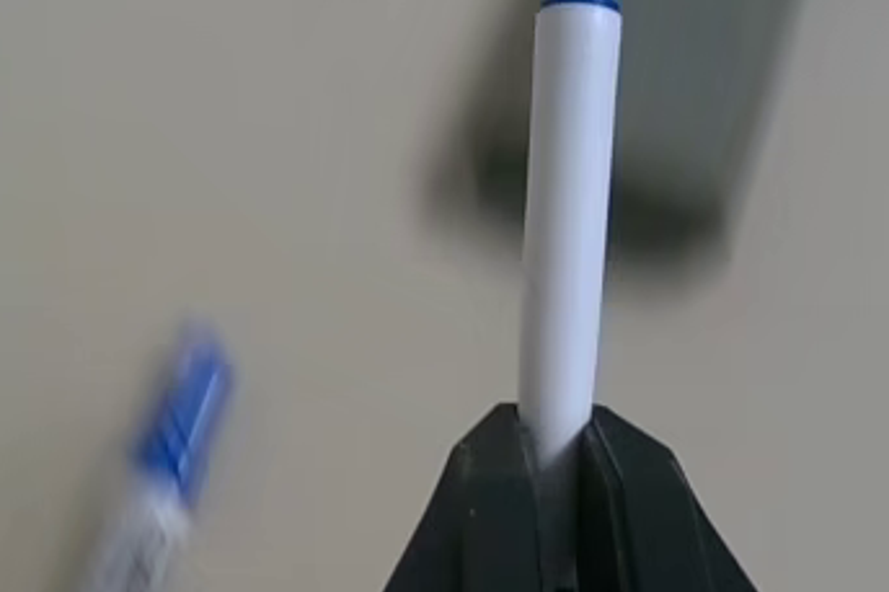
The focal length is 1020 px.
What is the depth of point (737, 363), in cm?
23.7
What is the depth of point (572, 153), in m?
0.114
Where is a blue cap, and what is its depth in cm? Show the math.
Pixel: (174, 451)
Endpoints: (155, 406), (218, 427)
Span in pixels = √((218 - 155)² + (427 - 406)²) = 66 px
Actual span ≈ 1.4 cm
Distance from the camera = focal length · actual span / span in pixels = 1020 · 1.4 / 66 = 21.6 cm
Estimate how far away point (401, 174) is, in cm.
24.4
